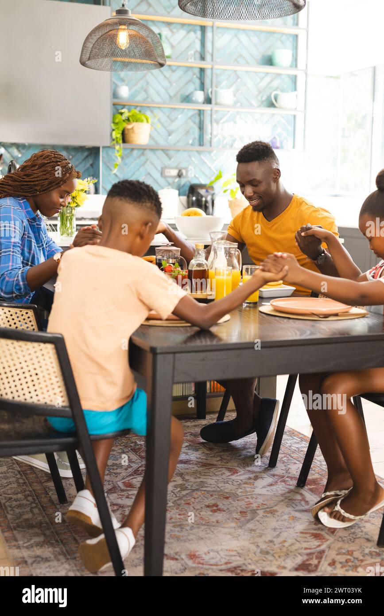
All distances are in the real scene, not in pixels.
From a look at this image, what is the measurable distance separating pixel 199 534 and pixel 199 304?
751 millimetres

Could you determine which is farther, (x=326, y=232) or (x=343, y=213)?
(x=343, y=213)

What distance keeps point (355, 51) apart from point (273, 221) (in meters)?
3.63

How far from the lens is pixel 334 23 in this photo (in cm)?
557

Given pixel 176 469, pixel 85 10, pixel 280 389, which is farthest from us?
pixel 85 10

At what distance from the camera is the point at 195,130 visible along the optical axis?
17.7 ft

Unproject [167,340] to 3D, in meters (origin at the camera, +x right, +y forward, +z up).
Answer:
(-0.05, 1.35, -0.07)

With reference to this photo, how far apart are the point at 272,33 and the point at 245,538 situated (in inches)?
190

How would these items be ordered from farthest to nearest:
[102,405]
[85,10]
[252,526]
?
[85,10] > [252,526] > [102,405]

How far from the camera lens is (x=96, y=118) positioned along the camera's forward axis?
15.7 feet

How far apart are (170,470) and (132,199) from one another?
671mm

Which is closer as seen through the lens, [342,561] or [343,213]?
[342,561]

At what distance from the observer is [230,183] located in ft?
16.6

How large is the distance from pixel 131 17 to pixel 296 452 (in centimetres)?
198

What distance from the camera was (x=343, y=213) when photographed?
5.73 meters

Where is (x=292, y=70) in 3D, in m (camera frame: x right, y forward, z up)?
(0.87, 5.38, 2.04)

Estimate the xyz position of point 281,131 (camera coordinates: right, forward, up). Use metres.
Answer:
(0.81, 5.68, 1.60)

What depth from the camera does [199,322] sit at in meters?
1.44

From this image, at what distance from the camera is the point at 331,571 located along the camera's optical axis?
164 centimetres

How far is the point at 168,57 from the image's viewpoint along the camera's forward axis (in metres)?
5.10

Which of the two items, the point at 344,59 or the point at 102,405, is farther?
the point at 344,59

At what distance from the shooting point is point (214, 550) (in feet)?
5.66

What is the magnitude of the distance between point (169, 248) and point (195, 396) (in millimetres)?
990
